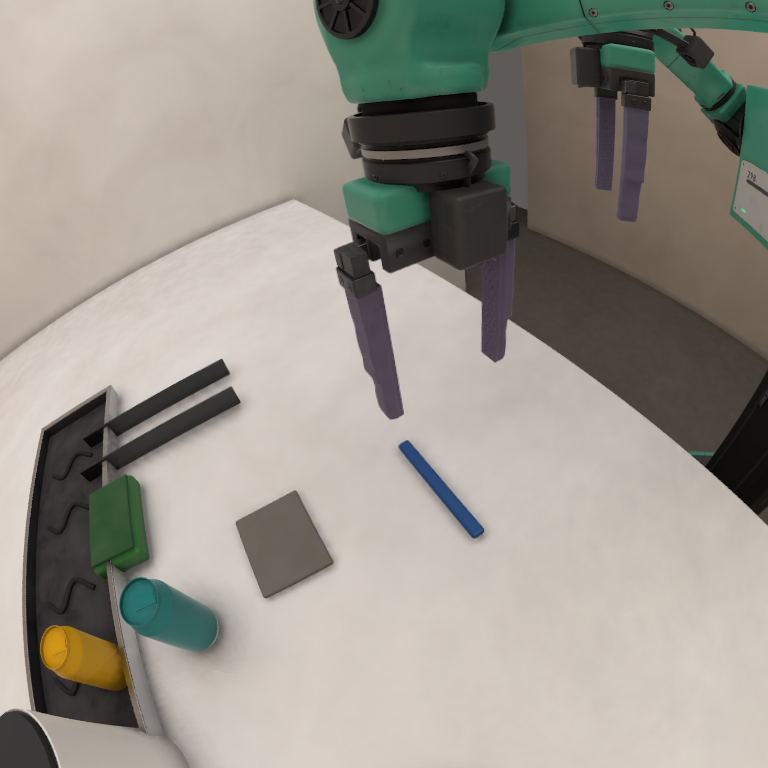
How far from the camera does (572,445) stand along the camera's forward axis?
1.289 ft

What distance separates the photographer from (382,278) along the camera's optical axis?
2.348 feet

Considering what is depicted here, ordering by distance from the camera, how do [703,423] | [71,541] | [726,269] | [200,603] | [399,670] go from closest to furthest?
1. [399,670]
2. [200,603]
3. [71,541]
4. [703,423]
5. [726,269]

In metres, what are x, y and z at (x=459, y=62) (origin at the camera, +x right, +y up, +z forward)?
(0.032, 0.136, 0.122)

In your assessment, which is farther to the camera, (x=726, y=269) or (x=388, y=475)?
(x=726, y=269)

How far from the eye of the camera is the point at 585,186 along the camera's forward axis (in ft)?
6.067

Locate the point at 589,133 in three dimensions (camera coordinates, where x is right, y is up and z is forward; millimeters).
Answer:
(1133, 1381, 1610)

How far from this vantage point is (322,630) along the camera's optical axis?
0.298 m

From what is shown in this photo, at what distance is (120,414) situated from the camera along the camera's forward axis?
51.4 cm

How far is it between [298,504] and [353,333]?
0.981ft

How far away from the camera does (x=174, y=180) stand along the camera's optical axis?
1.017 metres

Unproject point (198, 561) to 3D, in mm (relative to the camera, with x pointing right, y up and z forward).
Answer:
(-204, -195, 361)

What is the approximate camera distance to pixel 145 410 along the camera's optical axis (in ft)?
1.745

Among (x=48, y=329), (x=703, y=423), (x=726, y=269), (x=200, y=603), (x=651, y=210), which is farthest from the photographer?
(x=651, y=210)

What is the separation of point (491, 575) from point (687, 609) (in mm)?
201

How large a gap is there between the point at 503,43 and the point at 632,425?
16.23 inches

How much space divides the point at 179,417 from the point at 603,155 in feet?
1.987

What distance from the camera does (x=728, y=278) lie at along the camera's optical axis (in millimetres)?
1311

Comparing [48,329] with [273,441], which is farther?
[48,329]

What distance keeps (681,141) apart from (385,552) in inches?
81.80

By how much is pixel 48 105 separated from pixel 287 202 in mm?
937

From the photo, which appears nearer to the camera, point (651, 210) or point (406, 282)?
point (406, 282)

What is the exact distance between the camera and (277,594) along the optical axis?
1.077 feet
